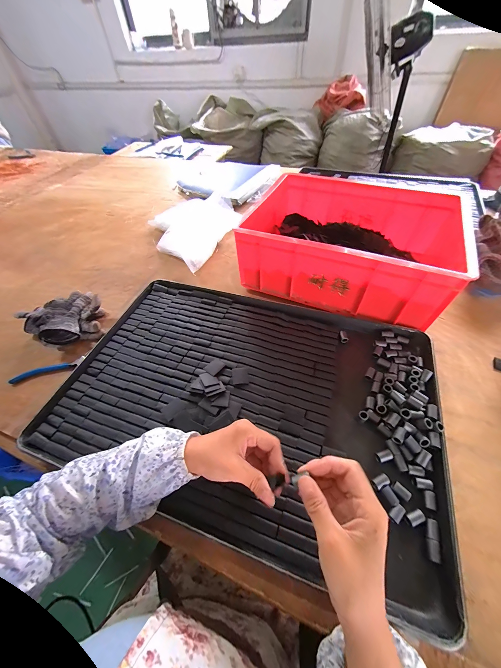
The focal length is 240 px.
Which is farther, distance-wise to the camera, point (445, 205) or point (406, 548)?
point (445, 205)

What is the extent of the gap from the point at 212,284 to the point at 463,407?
534 millimetres

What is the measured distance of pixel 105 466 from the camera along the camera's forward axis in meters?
0.288

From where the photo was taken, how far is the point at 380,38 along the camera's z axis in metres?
1.256

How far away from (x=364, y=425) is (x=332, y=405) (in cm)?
5.2

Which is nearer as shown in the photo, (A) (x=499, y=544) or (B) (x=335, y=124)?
(A) (x=499, y=544)

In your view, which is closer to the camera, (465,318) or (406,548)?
(406,548)

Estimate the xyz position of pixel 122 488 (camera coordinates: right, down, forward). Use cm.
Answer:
(-14.5, 17.4, 27.5)

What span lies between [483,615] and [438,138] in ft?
7.829

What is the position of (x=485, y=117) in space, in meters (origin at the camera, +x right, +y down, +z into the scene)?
(1.731, -1.599, 1.798)

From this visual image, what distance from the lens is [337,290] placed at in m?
0.474

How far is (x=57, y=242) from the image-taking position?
745 millimetres

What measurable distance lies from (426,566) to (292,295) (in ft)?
1.450

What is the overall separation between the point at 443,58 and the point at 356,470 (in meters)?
2.710

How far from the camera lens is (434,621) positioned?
0.243 metres

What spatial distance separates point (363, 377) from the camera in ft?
1.356

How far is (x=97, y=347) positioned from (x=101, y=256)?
370mm

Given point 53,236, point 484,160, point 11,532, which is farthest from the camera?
point 484,160

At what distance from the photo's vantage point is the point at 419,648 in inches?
10.06

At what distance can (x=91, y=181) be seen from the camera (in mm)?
1072

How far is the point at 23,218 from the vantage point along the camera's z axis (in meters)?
0.855

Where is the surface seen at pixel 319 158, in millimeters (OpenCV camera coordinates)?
(583, -1492, 2074)

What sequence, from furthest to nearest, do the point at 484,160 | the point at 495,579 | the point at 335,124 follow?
the point at 335,124, the point at 484,160, the point at 495,579
